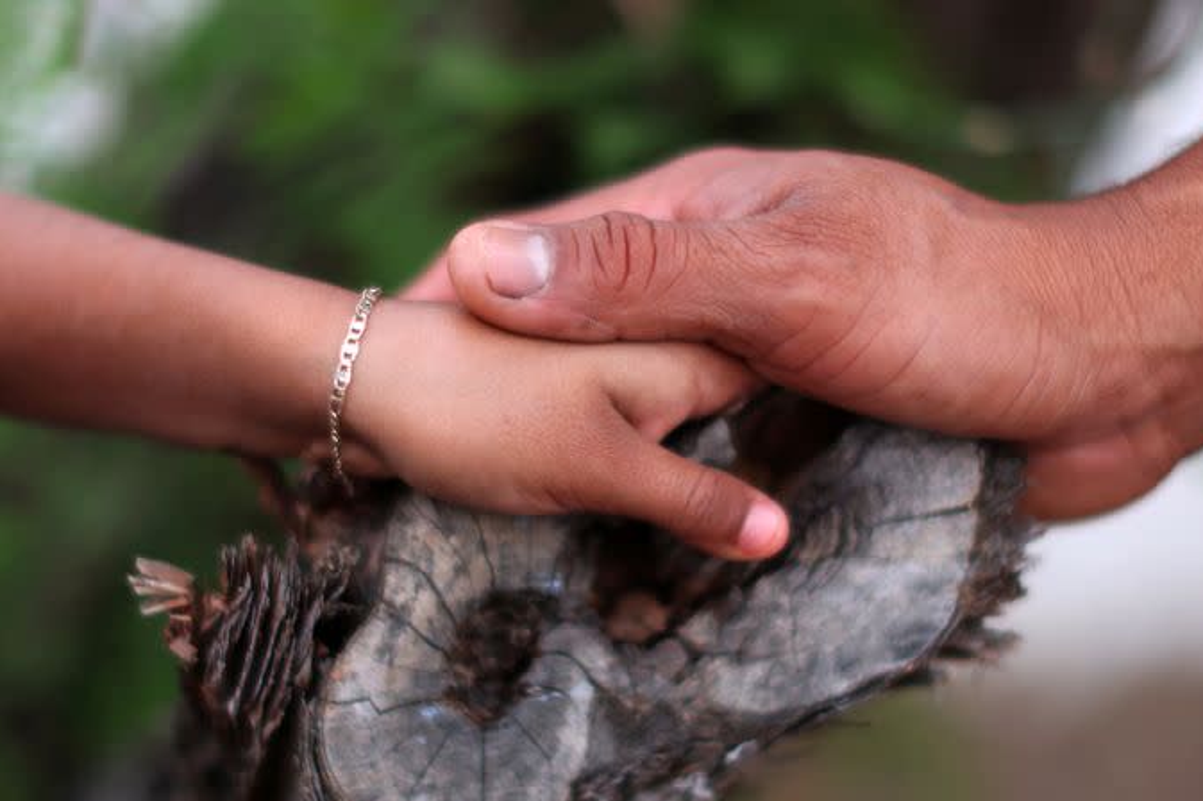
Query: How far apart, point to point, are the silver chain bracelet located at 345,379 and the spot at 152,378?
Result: 5.3 cm
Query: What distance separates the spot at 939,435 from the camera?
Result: 46.5 cm
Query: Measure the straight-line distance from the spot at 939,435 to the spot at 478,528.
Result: 10.5 cm
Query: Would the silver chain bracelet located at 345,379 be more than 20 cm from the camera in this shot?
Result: yes
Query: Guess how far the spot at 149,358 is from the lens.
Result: 47.3 cm
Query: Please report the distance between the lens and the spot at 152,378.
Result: 47.6 cm
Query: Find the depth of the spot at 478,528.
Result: 45.7 cm
